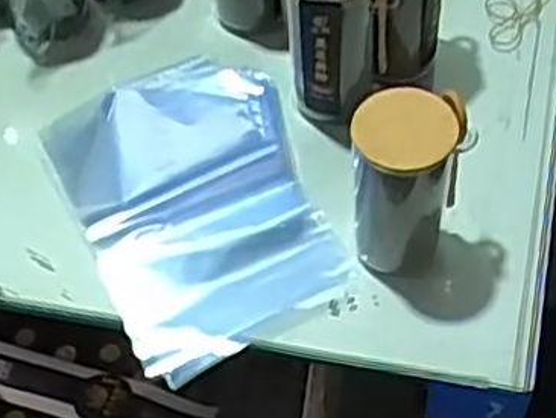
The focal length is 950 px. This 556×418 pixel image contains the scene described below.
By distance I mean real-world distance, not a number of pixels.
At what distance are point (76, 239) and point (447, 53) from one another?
1.139 ft

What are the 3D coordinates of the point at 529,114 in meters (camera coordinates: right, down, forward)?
(0.212, -0.079, 0.804)

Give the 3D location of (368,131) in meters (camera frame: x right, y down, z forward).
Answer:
(0.057, -0.048, 0.604)

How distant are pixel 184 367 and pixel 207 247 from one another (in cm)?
9.7

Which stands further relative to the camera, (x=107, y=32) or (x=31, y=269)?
(x=107, y=32)

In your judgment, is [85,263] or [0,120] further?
[0,120]

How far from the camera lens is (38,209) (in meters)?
0.746

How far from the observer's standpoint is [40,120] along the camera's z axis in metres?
0.799

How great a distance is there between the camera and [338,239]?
71.0cm

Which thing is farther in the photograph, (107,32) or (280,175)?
(107,32)

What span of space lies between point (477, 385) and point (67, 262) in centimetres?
31.1

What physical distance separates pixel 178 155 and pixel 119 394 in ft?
1.220

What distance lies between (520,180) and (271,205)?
0.198 m

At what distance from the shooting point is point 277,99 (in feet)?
2.638

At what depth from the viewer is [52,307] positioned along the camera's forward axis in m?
0.707

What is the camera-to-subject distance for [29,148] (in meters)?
0.788

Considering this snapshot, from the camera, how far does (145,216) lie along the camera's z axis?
0.723 meters

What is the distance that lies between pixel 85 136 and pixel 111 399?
361mm

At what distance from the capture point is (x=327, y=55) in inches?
28.39

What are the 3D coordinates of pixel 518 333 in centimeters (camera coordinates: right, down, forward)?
(17.1, 8.8, 66.5)

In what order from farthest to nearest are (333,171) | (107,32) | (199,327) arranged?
(107,32) > (333,171) > (199,327)

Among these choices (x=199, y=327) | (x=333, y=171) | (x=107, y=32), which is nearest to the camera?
(x=199, y=327)

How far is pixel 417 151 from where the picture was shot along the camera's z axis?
0.595 m
